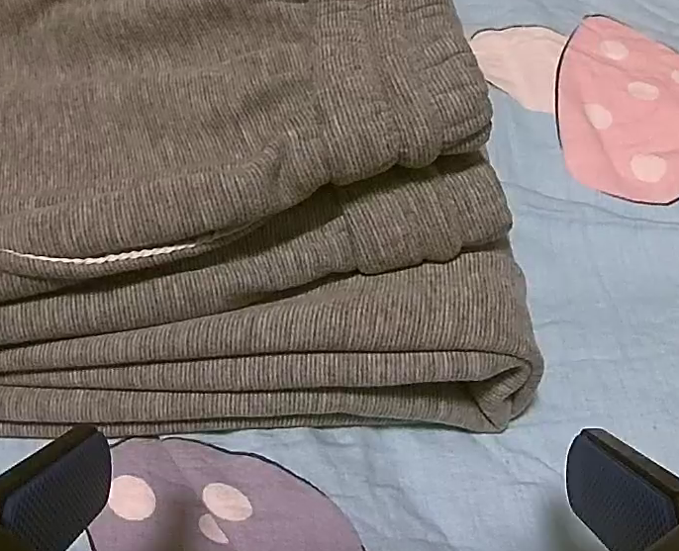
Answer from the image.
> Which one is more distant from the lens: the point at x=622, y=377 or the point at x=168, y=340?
the point at x=622, y=377
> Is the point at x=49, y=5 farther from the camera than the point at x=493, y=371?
yes
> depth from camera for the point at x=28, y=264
18.8 cm
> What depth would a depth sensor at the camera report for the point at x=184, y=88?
24.4 cm
